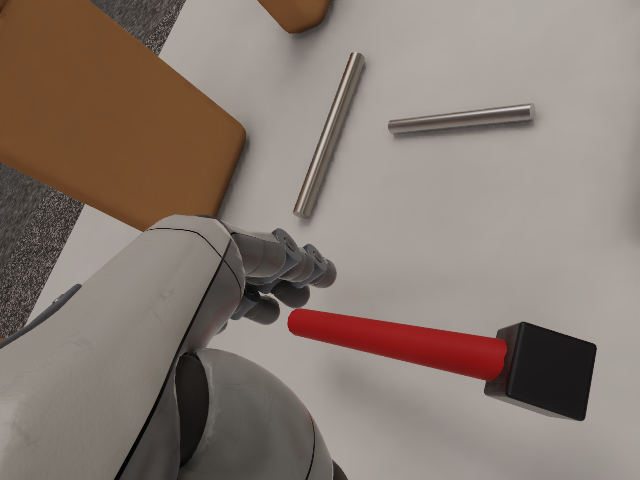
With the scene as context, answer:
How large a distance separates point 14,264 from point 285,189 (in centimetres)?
315.8

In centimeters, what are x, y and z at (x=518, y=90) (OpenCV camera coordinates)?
(15.1, -11.4, 36.9)

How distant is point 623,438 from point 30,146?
451 mm

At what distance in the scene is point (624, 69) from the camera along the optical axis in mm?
324

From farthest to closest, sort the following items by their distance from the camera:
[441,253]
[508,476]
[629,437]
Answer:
[441,253] → [508,476] → [629,437]

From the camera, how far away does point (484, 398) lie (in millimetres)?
291

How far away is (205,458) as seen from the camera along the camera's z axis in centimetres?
9.1

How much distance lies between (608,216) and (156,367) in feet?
0.954

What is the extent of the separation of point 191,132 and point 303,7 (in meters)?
0.196

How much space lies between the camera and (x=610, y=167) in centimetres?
30.3

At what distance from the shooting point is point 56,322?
8.9 centimetres

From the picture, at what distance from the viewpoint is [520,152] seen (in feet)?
1.134

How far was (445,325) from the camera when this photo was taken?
0.326 m

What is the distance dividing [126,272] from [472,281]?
10.44 inches

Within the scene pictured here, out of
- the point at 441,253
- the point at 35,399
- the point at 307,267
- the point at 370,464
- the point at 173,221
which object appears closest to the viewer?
the point at 35,399

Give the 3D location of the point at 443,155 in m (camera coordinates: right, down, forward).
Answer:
(0.099, -0.067, 0.386)

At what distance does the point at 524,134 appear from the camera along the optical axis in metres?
0.350

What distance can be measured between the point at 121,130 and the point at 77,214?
8.488 feet

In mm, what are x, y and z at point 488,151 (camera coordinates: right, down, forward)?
(126, -66, 362)

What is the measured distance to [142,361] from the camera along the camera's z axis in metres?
0.085

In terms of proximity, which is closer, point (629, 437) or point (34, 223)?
point (629, 437)

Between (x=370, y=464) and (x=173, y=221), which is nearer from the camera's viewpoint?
(x=173, y=221)

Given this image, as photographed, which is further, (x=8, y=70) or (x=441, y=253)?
(x=8, y=70)
